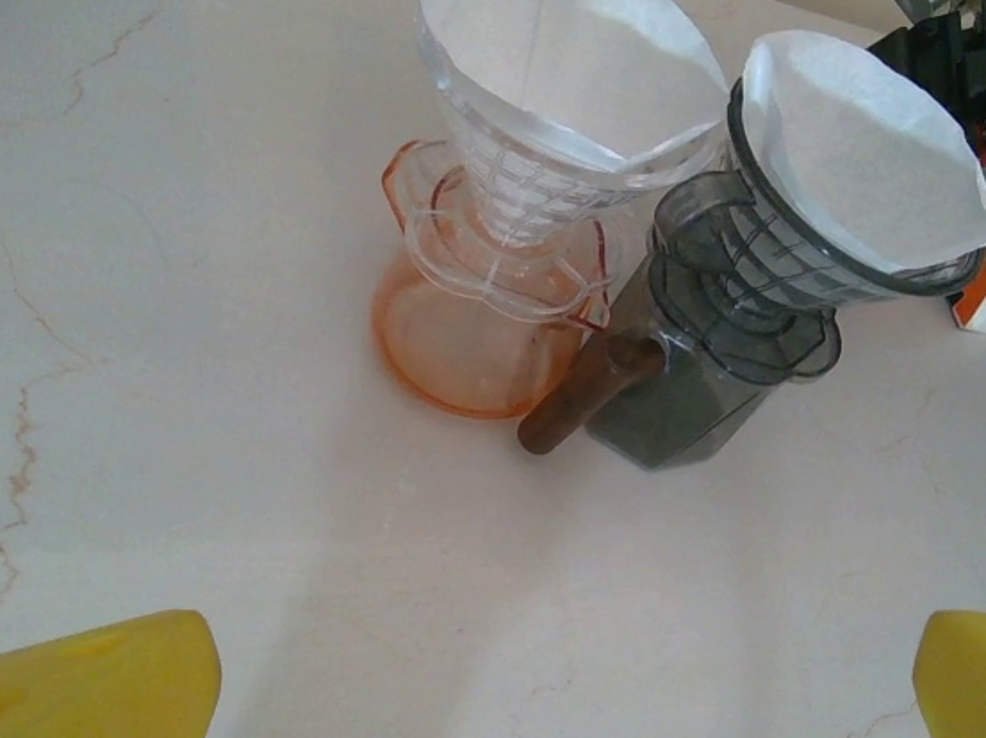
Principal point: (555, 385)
Express the brown handle's location in a fingertip-centered frame whose axes match the camera (x right, y down, z forward). Units: centimetres.
(2.0, -4.4, 16.9)
What translation, in centimetres, carries the fingertip point onto the white filter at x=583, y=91? Express it along the camera axes: x right, y down, z forward.
(0.8, -13.4, 14.2)
